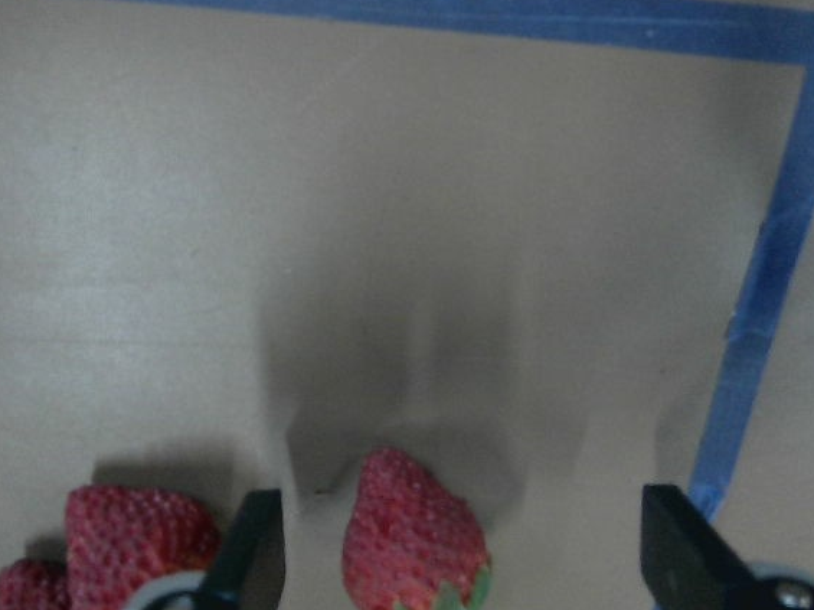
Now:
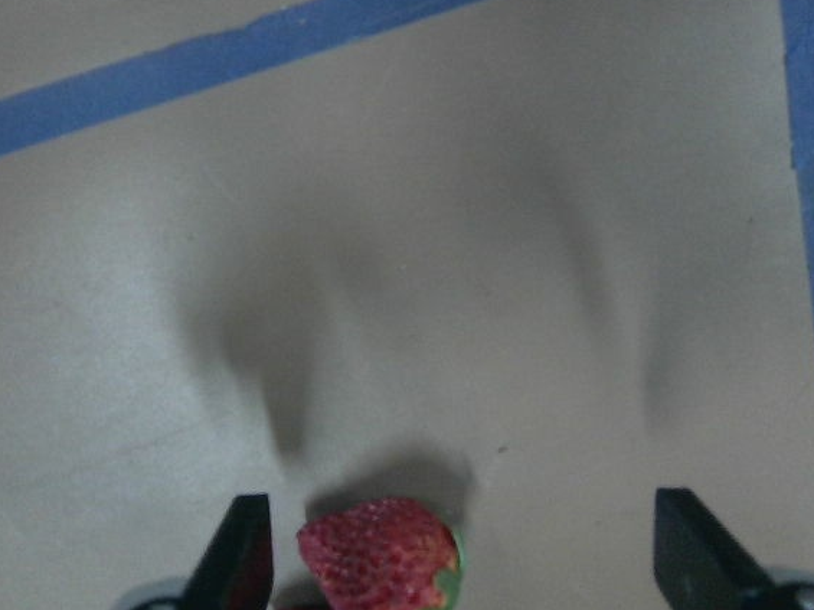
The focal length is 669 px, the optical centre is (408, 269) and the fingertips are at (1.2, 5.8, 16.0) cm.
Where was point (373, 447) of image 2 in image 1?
[189, 436]
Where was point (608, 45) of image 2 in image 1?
[587, 134]
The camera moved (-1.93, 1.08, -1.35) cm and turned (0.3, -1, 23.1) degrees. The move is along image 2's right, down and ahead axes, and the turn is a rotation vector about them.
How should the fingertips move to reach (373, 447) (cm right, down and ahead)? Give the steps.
Match in image 1: (189, 436)
Lens distortion: small
Without the rotation = (189, 436) rotated by (-0.3, 1, -23.1) degrees = (285, 509)
Shift in x = 285 - 373 = -88 px
Pixels from centre = 285 - 408 = -123 px
Depth = (focal length × move right - pixels from centre × move ahead) / shift = (669 × (-1.93) - (-123) × (-1.35)) / (-88) = (-1291.17 - 166.05) / (-88) = -1457.22 / (-88) = 16.6 cm
Right of the camera = (x - centre x) × depth / focal length = (373 - 408) × 16.6 / 669 = -0.9 cm
Down from the camera = (y - centre y) × depth / focal length = (447 - 269) × 16.6 / 669 = 4.4 cm
Offset = (right, down, depth) - fingertips = (-0.9, 4.4, 16.6) - (1.2, 5.8, 16.0) = (-2.1, -1.4, 0.6) cm
Would the fingertips close on that exact spot? maybe
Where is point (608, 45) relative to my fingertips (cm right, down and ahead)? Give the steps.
Match in image 1: (587, 134)
Lens distortion: small
Without the rotation = (587, 134) rotated by (-0.3, 1, -23.1) degrees = (532, 75)
Shift in x = 532 - 608 = -76 px
Pixels from centre = 532 - 408 = 124 px
Depth = (focal length × move right - pixels from centre × move ahead) / shift = (669 × (-1.93) - 124 × (-1.35)) / (-76) = (-1291.17 - (-167.4)) / (-76) = -1123.77 / (-76) = 14.8 cm
Right of the camera = (x - centre x) × depth / focal length = (608 - 408) × 14.8 / 669 = 4.4 cm
Down from the camera = (y - centre y) × depth / focal length = (45 - 269) × 14.8 / 669 = -5.0 cm
Offset = (right, down, depth) - fingertips = (4.4, -5.0, 14.8) - (1.2, 5.8, 16.0) = (3.2, -10.8, -1.2) cm
Would the fingertips close on that exact spot? no
